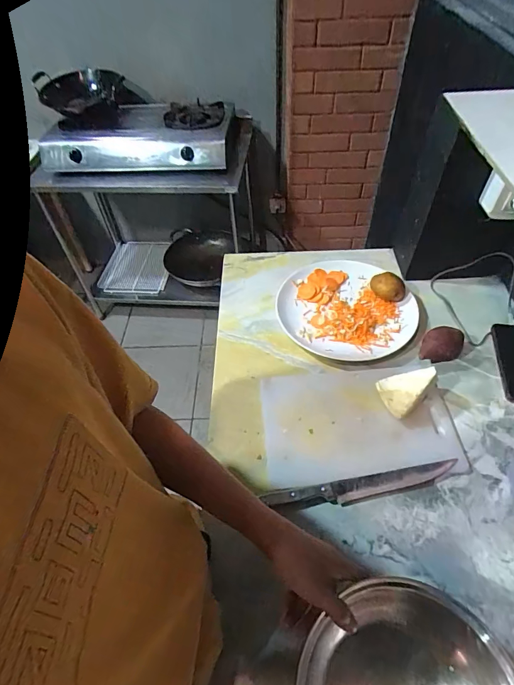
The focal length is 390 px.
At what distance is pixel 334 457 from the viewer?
59.3 centimetres

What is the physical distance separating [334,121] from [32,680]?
175.5 centimetres

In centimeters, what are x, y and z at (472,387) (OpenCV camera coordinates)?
(37.0, 7.7, 67.2)

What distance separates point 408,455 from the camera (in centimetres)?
58.7

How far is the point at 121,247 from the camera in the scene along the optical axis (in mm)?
2155

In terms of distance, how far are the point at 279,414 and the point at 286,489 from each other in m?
0.129

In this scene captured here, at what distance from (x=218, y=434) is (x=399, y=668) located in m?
0.371

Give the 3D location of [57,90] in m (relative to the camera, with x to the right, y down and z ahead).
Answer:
(-0.746, -0.942, 1.463)

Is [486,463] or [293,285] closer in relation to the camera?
[486,463]

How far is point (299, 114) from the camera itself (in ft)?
5.059

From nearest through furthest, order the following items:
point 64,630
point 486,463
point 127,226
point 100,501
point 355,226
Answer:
point 64,630, point 100,501, point 486,463, point 355,226, point 127,226

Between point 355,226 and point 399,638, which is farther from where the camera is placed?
point 355,226

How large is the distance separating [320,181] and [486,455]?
145.3cm

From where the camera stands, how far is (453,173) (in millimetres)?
685

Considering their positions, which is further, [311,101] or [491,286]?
[311,101]

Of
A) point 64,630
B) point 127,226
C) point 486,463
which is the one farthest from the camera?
point 127,226

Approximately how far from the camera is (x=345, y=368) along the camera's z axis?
0.709m

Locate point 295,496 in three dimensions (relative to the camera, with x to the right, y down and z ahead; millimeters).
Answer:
(55, 218, 555)

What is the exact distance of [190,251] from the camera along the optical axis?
2086 millimetres

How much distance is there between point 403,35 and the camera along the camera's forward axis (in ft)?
4.192

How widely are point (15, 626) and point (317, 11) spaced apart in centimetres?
177.0

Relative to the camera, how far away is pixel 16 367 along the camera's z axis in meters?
0.243

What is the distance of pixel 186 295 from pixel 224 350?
1.267m
